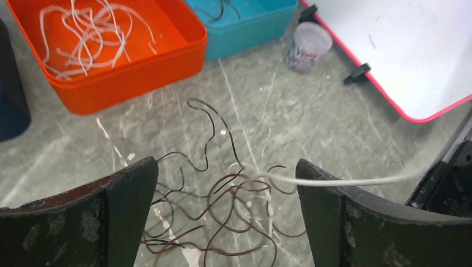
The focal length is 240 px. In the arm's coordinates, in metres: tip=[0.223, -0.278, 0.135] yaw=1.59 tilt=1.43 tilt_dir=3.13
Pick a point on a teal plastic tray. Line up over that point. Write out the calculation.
Teal plastic tray: pixel (235, 34)
Spot straight below the gripper: (198, 211)
Gap right in the image ~ 0.025 m
Gap up in the image ~ 0.240 m
Image right, in the arm's axes = (cos(yaw), sin(yaw)) = (cos(1.59), sin(1.59)) = (-0.019, 1.000)
Image up, in the arm's axes = (-sin(yaw), cos(yaw)) = (-1.000, -0.019)
Move = gap right * image right + gap up * image up = 0.025 * (-0.019, 1.000) + 0.240 * (-1.000, -0.019) = (-0.240, 0.020) m
New position = tip + move = (0.223, -0.278) + (-0.240, 0.020) = (-0.017, -0.258) m
Distance to move = sqrt((-0.240)**2 + 0.020**2) = 0.241 m
Already lined up (within 0.02 m)? 0.241 >= 0.02, so no
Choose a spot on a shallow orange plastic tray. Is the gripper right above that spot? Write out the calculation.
Shallow orange plastic tray: pixel (91, 93)
Spot straight below the gripper: (198, 211)
Gap right in the image ~ -0.128 m
Gap up in the image ~ 0.103 m
Image right, in the arm's axes = (cos(yaw), sin(yaw)) = (cos(1.59), sin(1.59)) = (-0.019, 1.000)
Image up, in the arm's axes = (-sin(yaw), cos(yaw)) = (-1.000, -0.019)
Move = gap right * image right + gap up * image up = -0.128 * (-0.019, 1.000) + 0.103 * (-1.000, -0.019) = (-0.101, -0.130) m
New position = tip + move = (0.223, -0.278) + (-0.101, -0.130) = (0.122, -0.408) m
Distance to move = sqrt((-0.101)**2 + (-0.130)**2) = 0.165 m
Lined up (within 0.02 m)? 0.165 >= 0.02, so no
